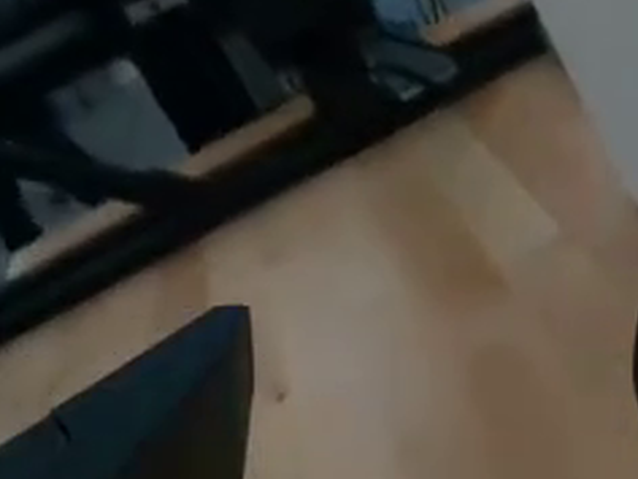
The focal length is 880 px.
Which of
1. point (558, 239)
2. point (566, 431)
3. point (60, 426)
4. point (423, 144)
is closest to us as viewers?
point (60, 426)

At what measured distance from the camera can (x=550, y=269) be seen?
46.4cm

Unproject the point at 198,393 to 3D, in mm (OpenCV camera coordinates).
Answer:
(-11, 14, 84)

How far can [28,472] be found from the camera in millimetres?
67

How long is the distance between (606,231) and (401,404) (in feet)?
0.477

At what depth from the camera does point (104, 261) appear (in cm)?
72.4

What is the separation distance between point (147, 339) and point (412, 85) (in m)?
0.281

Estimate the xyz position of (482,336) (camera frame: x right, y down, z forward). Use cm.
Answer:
(8.4, 4.9, 44.7)

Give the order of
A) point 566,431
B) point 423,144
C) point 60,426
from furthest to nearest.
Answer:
point 423,144, point 566,431, point 60,426

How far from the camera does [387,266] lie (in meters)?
0.544

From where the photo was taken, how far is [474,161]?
1.973ft

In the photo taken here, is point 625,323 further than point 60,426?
Yes

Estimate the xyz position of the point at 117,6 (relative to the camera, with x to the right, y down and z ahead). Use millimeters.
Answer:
(-111, -129, 484)

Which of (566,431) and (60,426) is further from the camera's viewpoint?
(566,431)

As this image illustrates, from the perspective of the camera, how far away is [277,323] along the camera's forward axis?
1.810 feet

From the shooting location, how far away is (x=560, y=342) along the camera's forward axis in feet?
1.365

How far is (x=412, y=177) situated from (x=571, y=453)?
0.299m

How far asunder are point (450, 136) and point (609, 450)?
1.116 ft

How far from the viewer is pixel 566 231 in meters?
0.483

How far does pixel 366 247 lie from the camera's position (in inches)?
22.58

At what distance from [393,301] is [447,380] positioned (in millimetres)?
86

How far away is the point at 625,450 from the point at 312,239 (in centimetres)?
31.2
